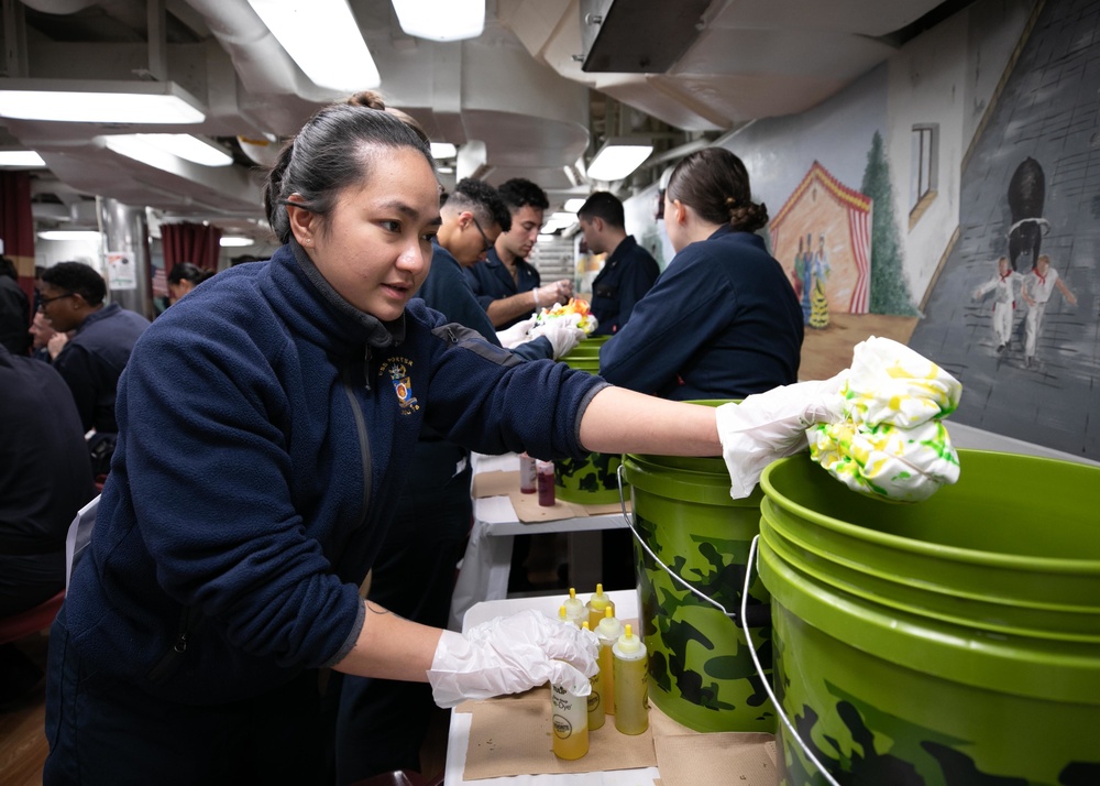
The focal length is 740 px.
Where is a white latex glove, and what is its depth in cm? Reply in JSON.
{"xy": [512, 657], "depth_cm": 84.0}
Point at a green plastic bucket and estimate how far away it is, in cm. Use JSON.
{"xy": [715, 570], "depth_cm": 85.3}
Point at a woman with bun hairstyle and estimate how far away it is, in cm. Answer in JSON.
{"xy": [307, 483], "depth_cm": 81.5}
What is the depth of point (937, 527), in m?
0.835
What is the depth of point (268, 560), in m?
0.709
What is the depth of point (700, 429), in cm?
86.3
